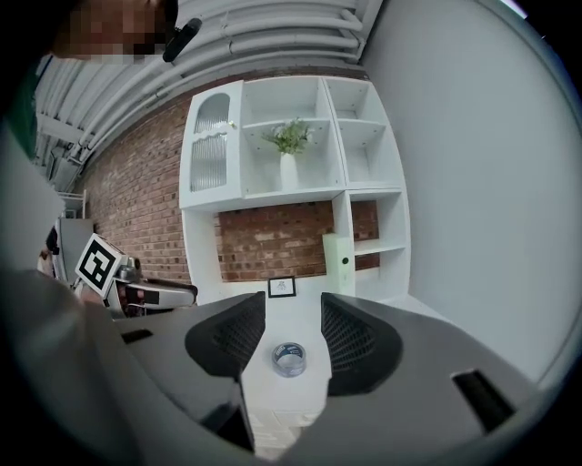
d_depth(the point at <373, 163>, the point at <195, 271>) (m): 0.149
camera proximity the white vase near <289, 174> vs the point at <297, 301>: white vase near <289, 174>
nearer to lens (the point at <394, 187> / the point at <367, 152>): point at <394, 187>
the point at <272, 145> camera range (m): 0.684
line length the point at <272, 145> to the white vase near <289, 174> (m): 0.271
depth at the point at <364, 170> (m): 0.762
